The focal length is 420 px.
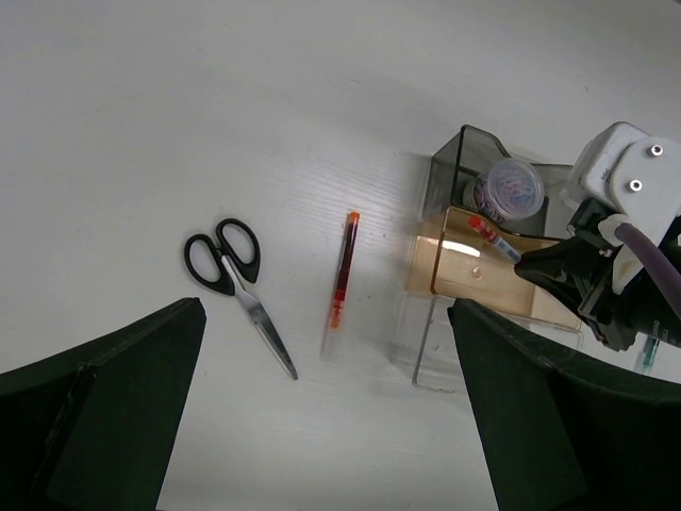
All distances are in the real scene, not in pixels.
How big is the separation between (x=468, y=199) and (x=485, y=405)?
331 millimetres

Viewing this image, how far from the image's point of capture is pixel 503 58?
467 millimetres

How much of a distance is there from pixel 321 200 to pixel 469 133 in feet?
0.490

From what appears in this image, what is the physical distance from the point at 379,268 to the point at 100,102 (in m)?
0.288

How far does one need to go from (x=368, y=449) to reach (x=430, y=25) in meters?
0.442

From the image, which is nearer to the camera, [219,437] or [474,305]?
[474,305]

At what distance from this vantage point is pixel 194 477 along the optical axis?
0.351m

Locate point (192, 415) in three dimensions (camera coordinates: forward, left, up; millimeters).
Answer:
(355, 130, -132)

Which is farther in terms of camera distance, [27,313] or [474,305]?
[27,313]

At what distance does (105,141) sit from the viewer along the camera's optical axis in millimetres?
353

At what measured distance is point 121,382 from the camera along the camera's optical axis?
0.313 ft

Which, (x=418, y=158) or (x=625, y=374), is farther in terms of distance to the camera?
(x=418, y=158)

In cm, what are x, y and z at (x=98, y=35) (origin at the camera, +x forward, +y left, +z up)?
(35.7, 21.3, 19.6)

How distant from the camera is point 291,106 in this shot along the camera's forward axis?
398 mm

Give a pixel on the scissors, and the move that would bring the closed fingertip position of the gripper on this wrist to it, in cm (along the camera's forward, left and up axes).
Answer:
(243, 298), offset (22.1, 8.3, -1.7)

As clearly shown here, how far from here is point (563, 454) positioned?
0.076 m

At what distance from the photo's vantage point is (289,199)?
391mm

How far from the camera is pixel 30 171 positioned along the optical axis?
1.103ft
